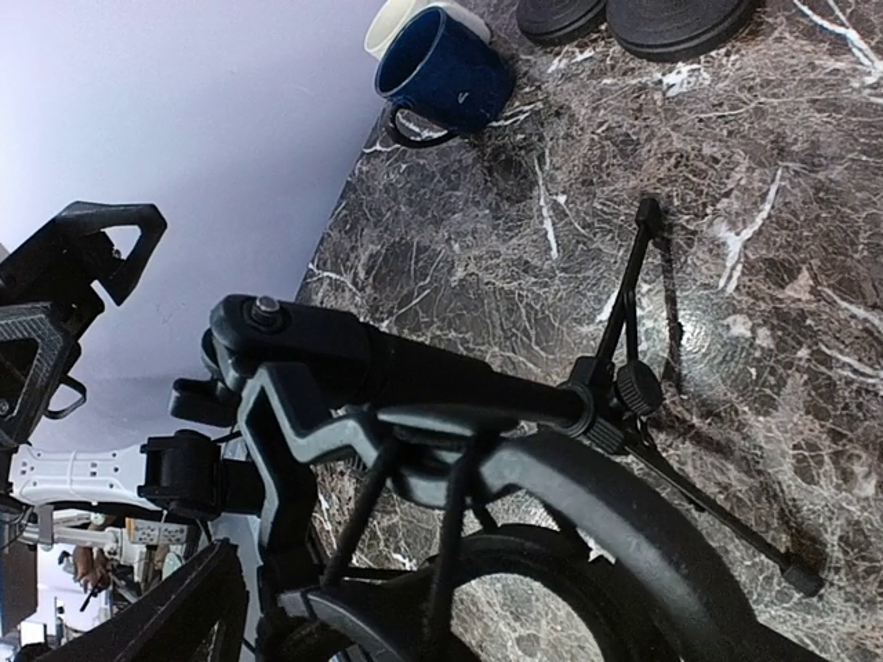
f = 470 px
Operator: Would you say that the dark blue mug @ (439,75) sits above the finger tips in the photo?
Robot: Yes.
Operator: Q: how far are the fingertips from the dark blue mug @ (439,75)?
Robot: Approx. 33.1 cm.
